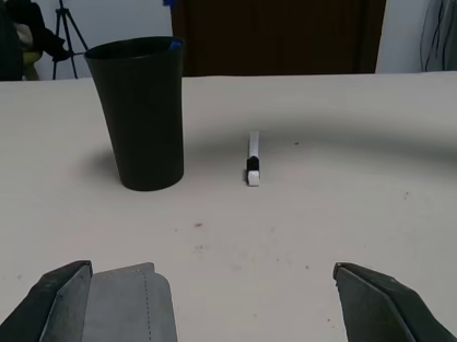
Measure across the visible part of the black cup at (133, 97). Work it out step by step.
Physical size ≈ 13.2 cm
Edges: (133, 39), (134, 189)
Size in the image = √((134 - 133)² + (189 - 39)²) = 150 px
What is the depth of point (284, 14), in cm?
185.7
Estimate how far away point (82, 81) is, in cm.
73.2
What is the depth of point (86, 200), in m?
0.375
